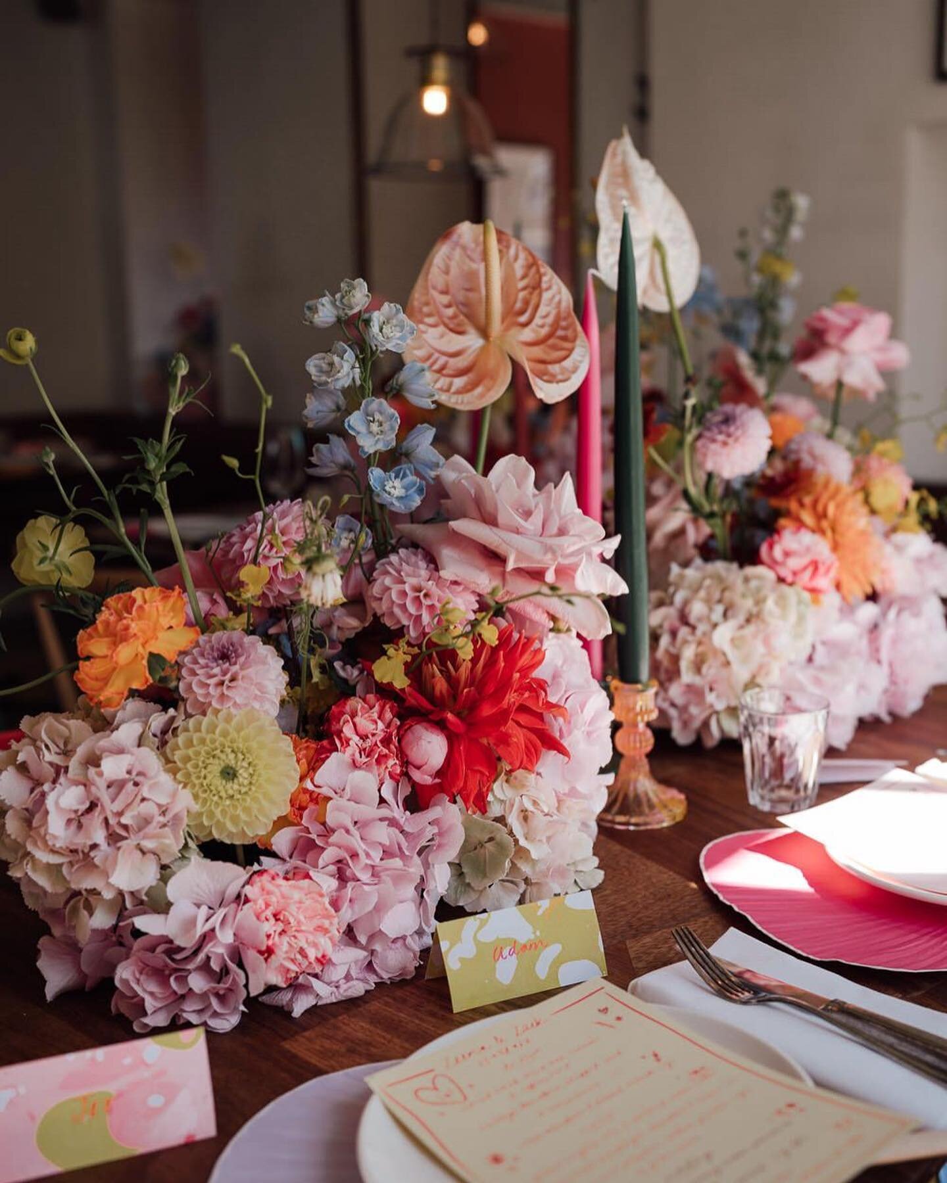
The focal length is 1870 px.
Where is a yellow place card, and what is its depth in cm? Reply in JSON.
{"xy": [520, 950], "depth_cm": 95.7}
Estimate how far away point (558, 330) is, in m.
1.104
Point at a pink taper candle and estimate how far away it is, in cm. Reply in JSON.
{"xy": [590, 438], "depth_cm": 113.8}
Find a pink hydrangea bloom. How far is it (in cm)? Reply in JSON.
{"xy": [372, 878], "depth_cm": 95.3}
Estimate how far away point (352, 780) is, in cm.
95.8
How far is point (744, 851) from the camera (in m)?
1.098
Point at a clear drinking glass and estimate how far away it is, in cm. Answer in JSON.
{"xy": [782, 746], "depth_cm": 115.7}
